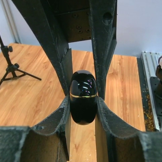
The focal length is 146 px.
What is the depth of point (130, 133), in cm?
6.6
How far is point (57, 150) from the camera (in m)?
0.058
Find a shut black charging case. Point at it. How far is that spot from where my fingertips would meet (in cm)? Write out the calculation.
Where the fingertips would meet: pixel (84, 99), depth ≈ 14.9 cm
Shut black charging case: pixel (83, 84), depth ≈ 11.4 cm
Forward = object depth - fingertip depth = 11.4 - 14.9 = -3.5 cm
Right of the fingertips ≈ 0.0 cm
Down from the fingertips ≈ -1.6 cm
Distance = √(forward² + right² + down²) = √((-3.5)² + 0.0² + (-1.6)²) = 3.8 cm
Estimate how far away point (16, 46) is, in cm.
80.3
